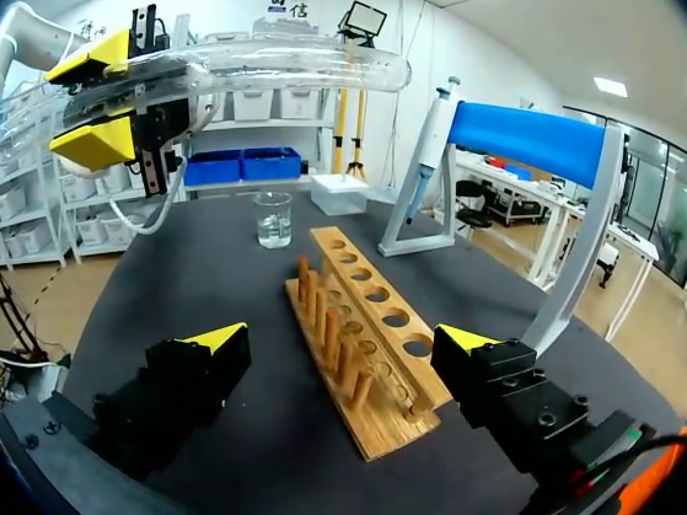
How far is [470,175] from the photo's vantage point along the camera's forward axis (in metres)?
3.025

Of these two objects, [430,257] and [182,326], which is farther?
[430,257]

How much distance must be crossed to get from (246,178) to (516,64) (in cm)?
424.5

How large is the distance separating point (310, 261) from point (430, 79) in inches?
114.35

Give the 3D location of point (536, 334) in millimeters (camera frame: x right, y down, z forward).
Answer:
(191, 82, 198)

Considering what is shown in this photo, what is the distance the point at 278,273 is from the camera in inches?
14.71

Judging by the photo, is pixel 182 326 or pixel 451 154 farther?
pixel 451 154

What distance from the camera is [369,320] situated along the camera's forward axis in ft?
0.622

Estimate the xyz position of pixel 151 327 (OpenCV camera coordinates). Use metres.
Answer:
(-0.231, 0.090, 0.244)

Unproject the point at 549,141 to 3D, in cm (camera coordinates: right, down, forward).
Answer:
(21.8, -11.5, 18.7)

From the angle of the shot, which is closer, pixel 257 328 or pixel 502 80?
pixel 257 328

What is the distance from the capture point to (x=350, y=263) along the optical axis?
0.250 metres

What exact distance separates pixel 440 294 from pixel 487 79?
3.701 metres

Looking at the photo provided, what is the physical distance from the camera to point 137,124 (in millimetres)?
107

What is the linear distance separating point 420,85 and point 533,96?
2.676 metres

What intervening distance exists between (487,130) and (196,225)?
22.09 inches

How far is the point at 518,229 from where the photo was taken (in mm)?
2768

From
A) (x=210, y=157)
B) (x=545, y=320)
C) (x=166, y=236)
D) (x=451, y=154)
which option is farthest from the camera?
(x=210, y=157)

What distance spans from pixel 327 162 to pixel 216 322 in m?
2.190

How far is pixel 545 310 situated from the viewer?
0.193 meters

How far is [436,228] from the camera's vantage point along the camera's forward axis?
0.564 m

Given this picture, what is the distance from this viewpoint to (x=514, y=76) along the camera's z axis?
259.0 centimetres

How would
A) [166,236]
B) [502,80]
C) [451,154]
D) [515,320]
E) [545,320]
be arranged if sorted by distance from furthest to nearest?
[502,80] → [166,236] → [451,154] → [515,320] → [545,320]
